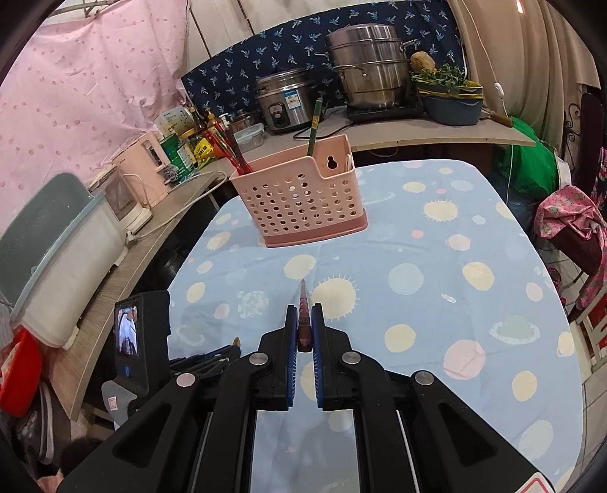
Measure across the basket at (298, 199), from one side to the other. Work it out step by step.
Actual size: about 15.9 cm
Opposite edges: (286, 149), (312, 242)
Size in the image = sqrt((312 - 286)^2 + (242 - 149)^2) = 97 px
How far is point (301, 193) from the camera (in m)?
0.335
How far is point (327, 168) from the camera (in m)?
0.364
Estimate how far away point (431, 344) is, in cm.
21.1
